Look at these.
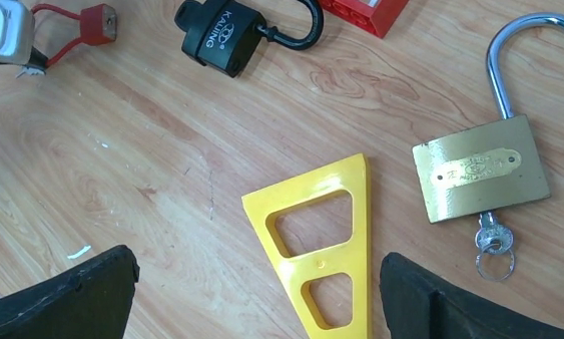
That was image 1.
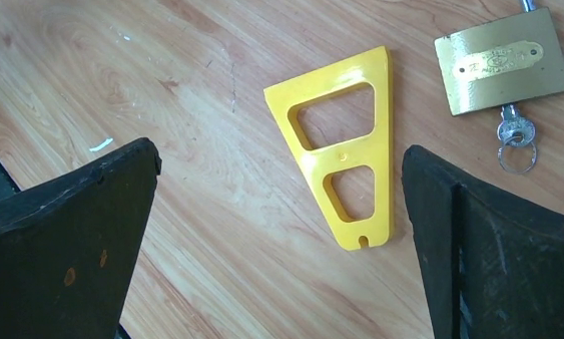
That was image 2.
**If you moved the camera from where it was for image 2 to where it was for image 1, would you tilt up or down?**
up

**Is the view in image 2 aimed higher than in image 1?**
no

